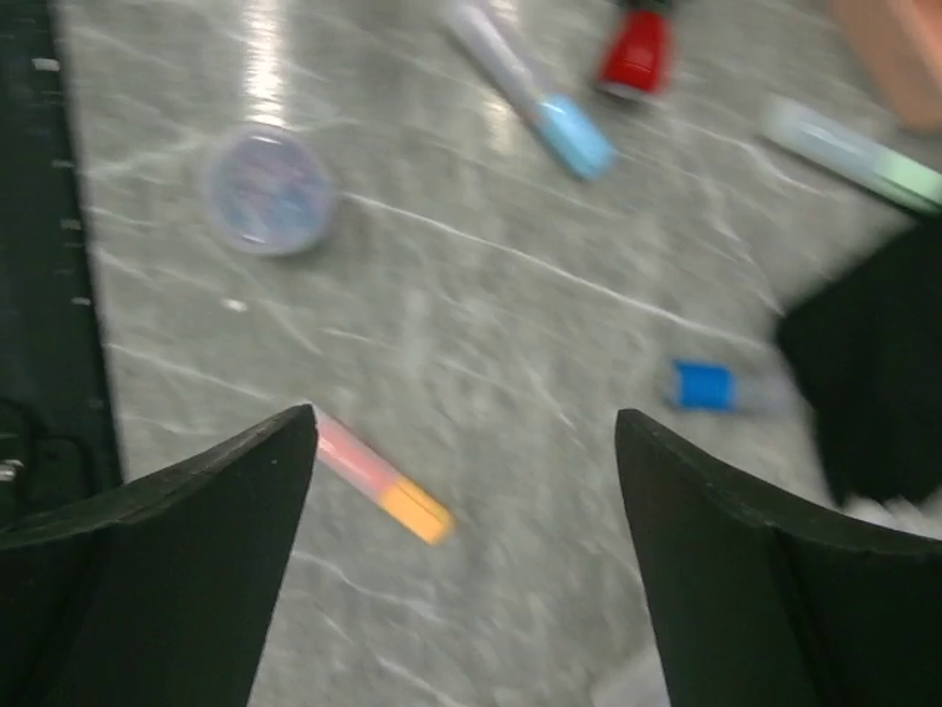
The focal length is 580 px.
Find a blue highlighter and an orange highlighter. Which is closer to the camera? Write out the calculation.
Blue highlighter: at (476, 28), depth ≈ 29.9 cm
Orange highlighter: at (355, 463), depth ≈ 33.5 cm
Compare the depths: 29.9 < 33.5
Closer to the camera: blue highlighter
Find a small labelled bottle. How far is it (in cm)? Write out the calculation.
Position in the image: (698, 386)
Edge pixels: (730, 411), (734, 373)
Apparent size = sqrt((734 - 730)^2 + (411 - 373)^2) = 38 px
Real size ≈ 2.3 cm
Depth = focal length * real size / apparent size = 580 * 2.3 / 38 = 35.1 cm
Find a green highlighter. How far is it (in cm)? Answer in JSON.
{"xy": [792, 125], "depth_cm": 32.3}
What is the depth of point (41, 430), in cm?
32.5
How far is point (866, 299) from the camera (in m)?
0.332
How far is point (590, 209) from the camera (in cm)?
33.4
